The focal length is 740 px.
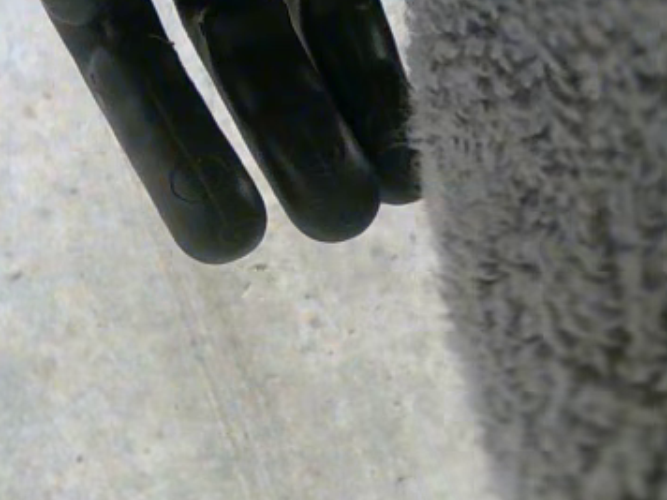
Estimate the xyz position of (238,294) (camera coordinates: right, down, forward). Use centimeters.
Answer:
(-9.1, 4.4, 74.2)

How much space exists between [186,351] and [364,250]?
0.211 m

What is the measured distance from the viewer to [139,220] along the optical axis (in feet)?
2.376

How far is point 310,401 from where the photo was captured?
2.444 ft

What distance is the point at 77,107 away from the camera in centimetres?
72.4

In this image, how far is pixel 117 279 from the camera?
0.708 metres

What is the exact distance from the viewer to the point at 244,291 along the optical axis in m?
0.743

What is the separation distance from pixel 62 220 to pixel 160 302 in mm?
115

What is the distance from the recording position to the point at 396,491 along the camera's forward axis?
0.756 meters

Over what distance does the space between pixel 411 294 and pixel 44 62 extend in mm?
428

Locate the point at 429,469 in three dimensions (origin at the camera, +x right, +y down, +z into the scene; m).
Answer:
(0.103, 0.232, 0.772)

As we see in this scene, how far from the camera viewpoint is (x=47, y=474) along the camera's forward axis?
2.169 ft

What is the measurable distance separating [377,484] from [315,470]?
0.068 meters

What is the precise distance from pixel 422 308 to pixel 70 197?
0.370 m

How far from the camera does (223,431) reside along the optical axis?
2.341 feet

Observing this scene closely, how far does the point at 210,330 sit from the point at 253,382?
0.217ft

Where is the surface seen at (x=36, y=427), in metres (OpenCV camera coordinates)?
(-0.254, 0.154, 0.665)

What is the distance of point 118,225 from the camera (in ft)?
2.352
